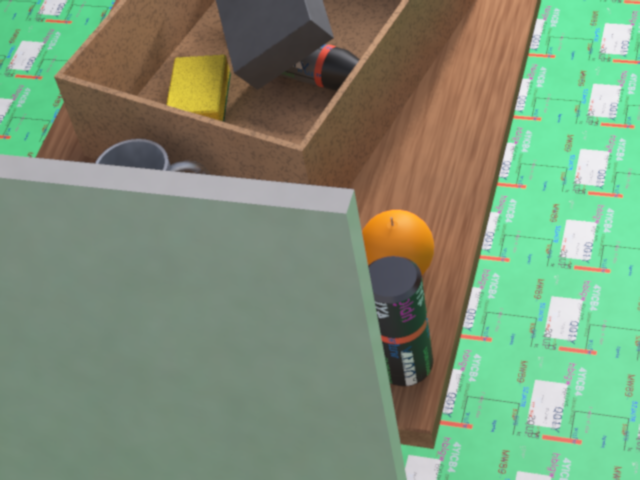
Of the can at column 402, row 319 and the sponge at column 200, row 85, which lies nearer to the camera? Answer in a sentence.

The nearer one is the can.

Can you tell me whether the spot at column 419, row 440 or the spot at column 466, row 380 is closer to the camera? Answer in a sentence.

That would be the spot at column 419, row 440.

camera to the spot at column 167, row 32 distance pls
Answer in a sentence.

That's 165cm.

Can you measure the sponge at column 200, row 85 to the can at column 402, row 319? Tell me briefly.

About 46cm, straight-line.

